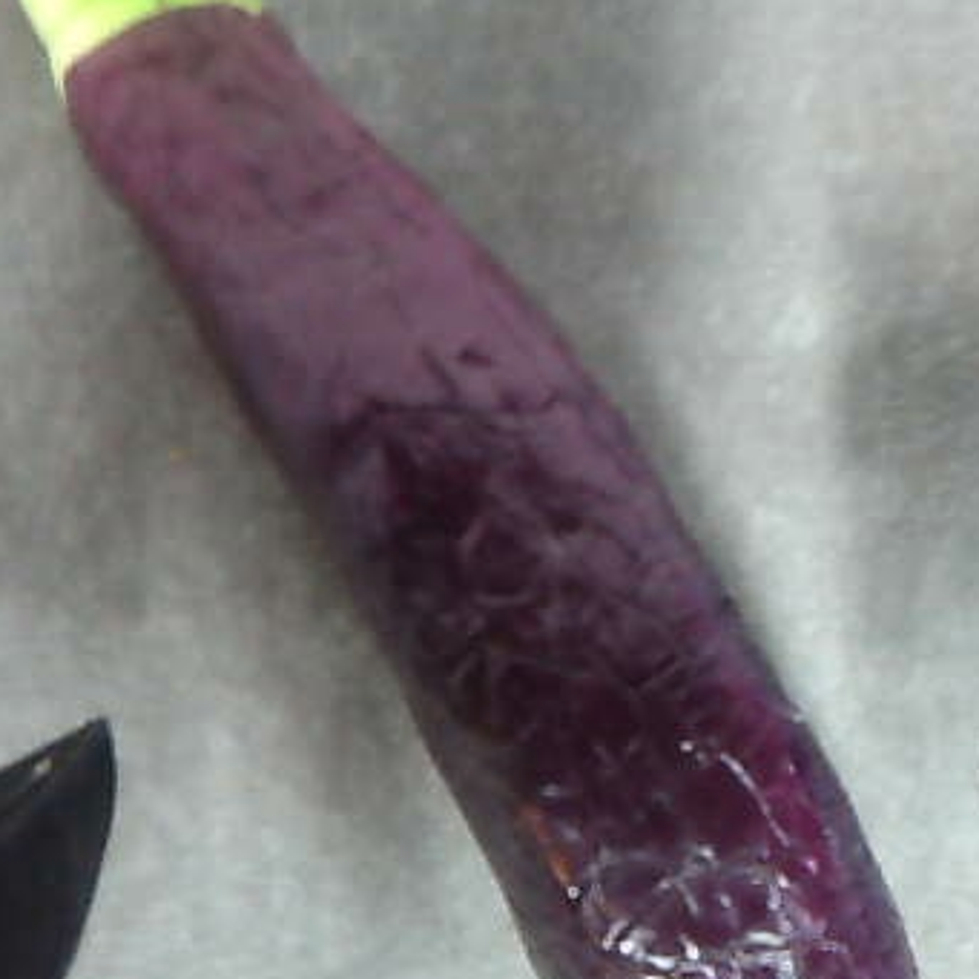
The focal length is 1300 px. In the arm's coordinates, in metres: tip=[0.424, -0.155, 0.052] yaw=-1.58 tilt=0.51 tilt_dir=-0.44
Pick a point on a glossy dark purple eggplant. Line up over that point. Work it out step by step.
Glossy dark purple eggplant: at (667, 831)
Where the gripper would land: (551, 756)
Offset right in the picture ≈ 0.012 m
Offset up in the picture ≈ -0.008 m
Picture right, in the arm's axes = (cos(yaw), sin(yaw)) = (cos(-1.58), sin(-1.58)) = (-0.009, -1.000)
Picture up, in the arm's axes = (-sin(yaw), cos(yaw)) = (1.000, -0.009)
Move = offset right · picture right + offset up · picture up = 0.012 · (-0.009, -1.000) + (-0.008) · (1.000, -0.009) = (-0.008, -0.012) m
New position = tip + move = (0.424, -0.155) + (-0.008, -0.012) = (0.416, -0.167) m
Distance to move = √((-0.008)² + (-0.012)²) = 0.014 m
Lined up already (within 0.02 m)? 0.014 < 0.02, so yes
